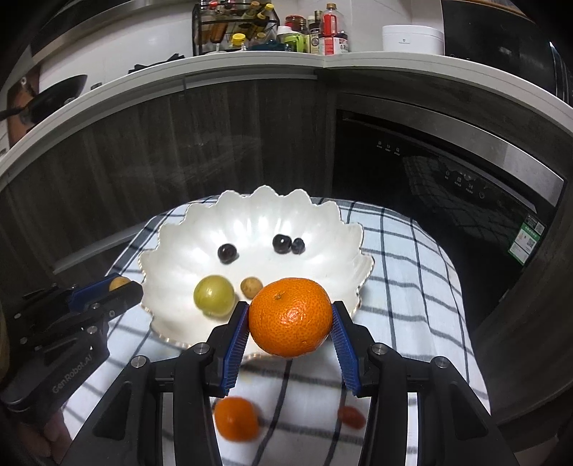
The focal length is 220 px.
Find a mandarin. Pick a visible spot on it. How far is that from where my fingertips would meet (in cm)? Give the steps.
Where the fingertips would meet: pixel (291, 307), depth ≈ 12.9 cm
Mandarin: pixel (291, 311), depth ≈ 10.0 cm
Ahead = object depth - fingertip depth = 10.0 - 12.9 = -2.9 cm
Right of the fingertips ≈ 0.0 cm
Down from the fingertips ≈ -0.6 cm
Distance = sqrt(ahead^2 + right^2 + down^2) = sqrt((-2.9)^2 + 0.0^2 + (-0.6)^2) = 3.0 cm
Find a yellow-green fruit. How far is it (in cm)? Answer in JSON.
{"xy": [213, 295], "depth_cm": 22.2}
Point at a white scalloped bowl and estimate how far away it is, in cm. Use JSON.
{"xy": [247, 222], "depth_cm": 35.8}
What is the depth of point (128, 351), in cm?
20.0
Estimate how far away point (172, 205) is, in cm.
53.0
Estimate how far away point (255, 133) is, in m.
0.526
